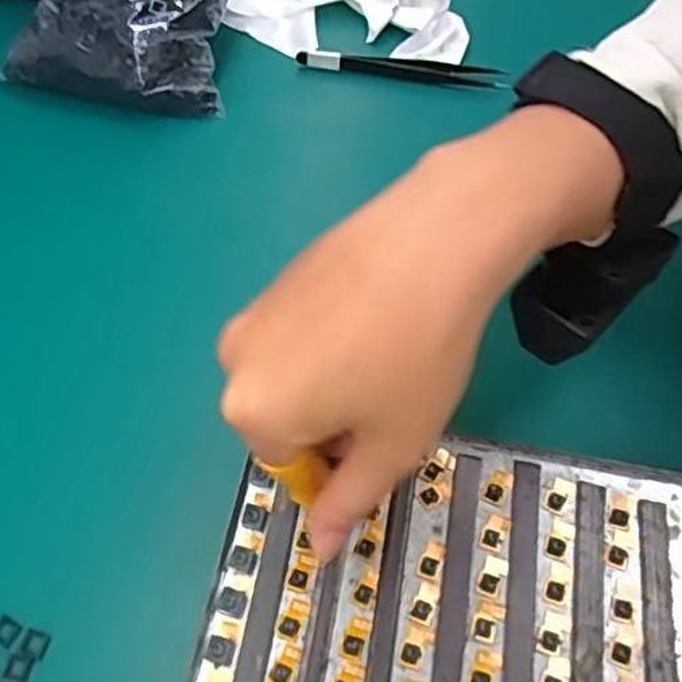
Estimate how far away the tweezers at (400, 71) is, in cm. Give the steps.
Opposite edges: (294, 58), (506, 80)
Actual span across the line of sight ≈ 12.7 cm
Span in the image = sqrt((506 - 294)^2 + (80 - 58)^2) = 213 px
Focal length ≈ 780 px
Depth = focal length * actual span / span in the image = 780 * 12.7 / 213 = 46.5 cm
